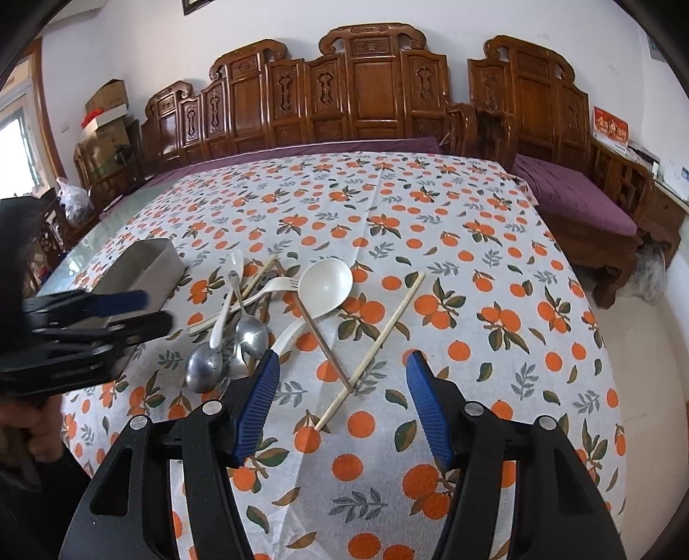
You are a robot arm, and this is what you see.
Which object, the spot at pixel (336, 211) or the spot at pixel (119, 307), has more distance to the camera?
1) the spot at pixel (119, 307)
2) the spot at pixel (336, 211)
2) the spot at pixel (336, 211)
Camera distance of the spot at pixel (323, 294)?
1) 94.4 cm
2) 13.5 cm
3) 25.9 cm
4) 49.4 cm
3) 25.9 cm
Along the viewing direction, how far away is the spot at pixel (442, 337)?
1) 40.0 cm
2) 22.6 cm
2) 22.6 cm
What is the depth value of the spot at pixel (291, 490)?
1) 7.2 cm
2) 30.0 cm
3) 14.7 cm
3) 14.7 cm
